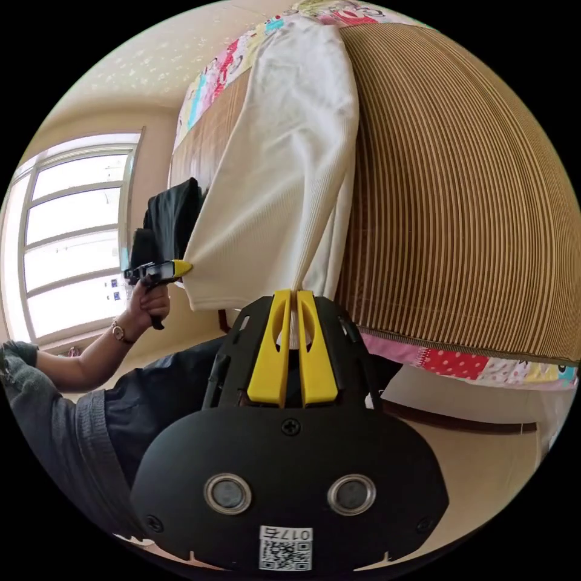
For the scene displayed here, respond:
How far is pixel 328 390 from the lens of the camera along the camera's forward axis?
0.201ft

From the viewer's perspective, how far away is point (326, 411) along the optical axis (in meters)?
0.048

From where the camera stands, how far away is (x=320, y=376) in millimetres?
66

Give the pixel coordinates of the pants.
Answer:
(284, 157)

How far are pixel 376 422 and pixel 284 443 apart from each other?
31 millimetres

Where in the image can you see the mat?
[472, 193]

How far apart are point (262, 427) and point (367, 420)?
0.113 feet

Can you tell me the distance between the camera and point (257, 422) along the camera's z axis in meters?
0.045

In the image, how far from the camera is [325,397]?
0.059 metres

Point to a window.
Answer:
(72,236)

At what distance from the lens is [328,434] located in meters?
0.042

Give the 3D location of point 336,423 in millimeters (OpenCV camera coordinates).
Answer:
(14, 40, 45)

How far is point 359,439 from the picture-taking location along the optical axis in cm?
4.0

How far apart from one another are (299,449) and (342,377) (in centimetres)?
3.5

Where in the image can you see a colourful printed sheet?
(478, 363)

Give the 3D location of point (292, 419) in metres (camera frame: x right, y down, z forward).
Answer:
(0.000, 0.039, 0.047)

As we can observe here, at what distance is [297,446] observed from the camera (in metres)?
0.039

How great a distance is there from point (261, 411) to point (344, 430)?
2.8 centimetres
